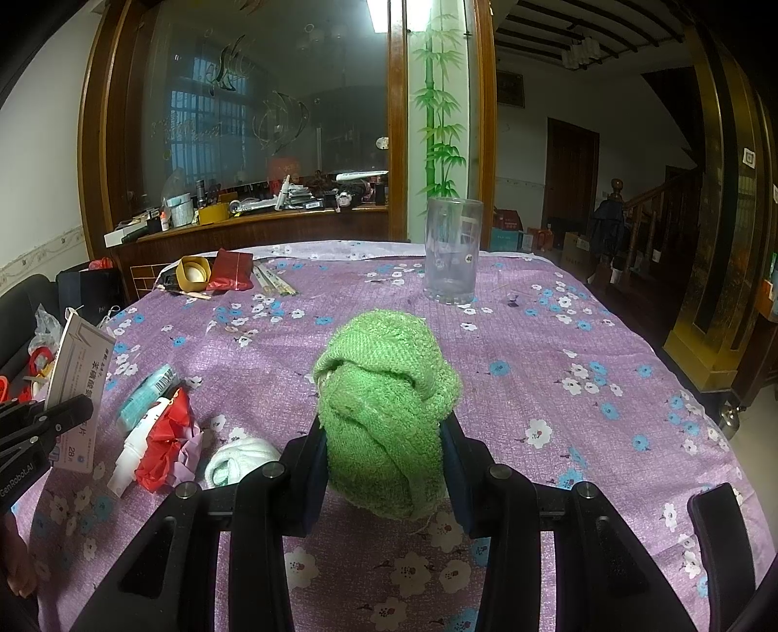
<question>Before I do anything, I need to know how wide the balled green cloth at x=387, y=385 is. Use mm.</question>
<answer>Best guess: 45mm.</answer>
